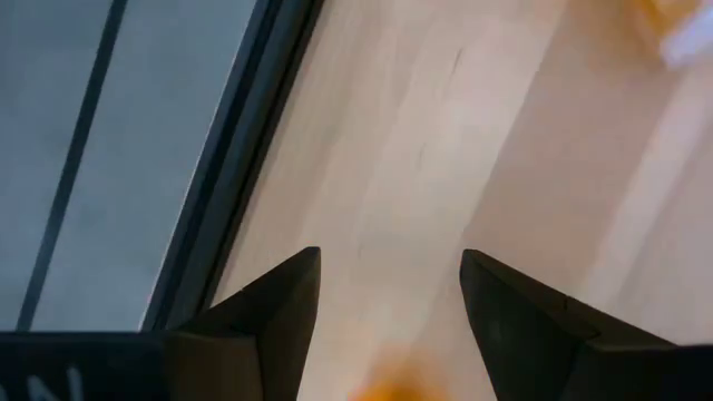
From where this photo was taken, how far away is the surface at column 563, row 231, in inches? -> 5.3 inches
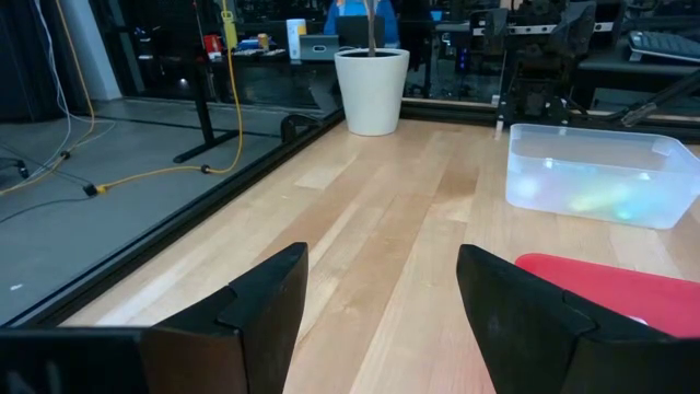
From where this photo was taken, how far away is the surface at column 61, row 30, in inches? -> 132.3 inches
